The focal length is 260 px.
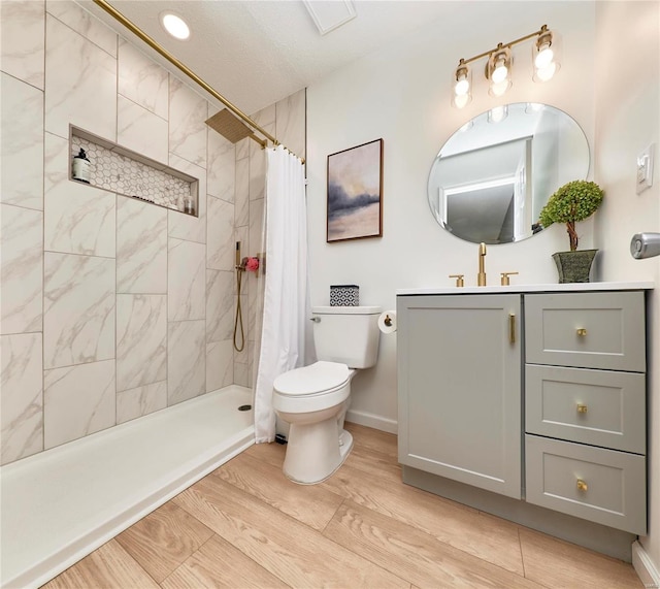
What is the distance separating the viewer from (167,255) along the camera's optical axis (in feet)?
6.06

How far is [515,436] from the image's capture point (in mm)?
919

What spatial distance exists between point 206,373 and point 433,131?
7.68ft

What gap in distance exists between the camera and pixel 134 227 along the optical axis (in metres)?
1.67

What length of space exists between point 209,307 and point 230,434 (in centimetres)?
100

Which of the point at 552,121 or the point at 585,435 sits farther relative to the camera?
the point at 552,121

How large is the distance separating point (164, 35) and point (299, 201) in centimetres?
127

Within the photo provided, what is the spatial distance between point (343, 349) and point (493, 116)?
1512 mm

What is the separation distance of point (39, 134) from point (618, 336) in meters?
2.56

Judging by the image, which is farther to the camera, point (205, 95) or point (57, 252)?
point (205, 95)

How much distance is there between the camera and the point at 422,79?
5.16 feet

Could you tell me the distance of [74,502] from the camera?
104 cm

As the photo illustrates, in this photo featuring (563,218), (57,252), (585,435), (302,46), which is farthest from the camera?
(302,46)

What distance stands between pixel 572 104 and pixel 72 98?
8.42 ft

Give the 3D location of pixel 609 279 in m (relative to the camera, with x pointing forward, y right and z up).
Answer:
(1.03, 1.11, 0.06)

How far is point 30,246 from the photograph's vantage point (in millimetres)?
1277

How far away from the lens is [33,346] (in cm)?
129

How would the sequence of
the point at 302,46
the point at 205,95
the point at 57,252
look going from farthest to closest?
1. the point at 205,95
2. the point at 302,46
3. the point at 57,252

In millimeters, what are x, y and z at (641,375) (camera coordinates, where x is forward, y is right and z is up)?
(769, 923, -241)

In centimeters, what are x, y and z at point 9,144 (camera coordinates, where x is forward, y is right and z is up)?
(122, -150, 70)

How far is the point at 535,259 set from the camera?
4.25 ft

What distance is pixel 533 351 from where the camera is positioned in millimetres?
900

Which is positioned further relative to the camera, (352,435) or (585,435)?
(352,435)
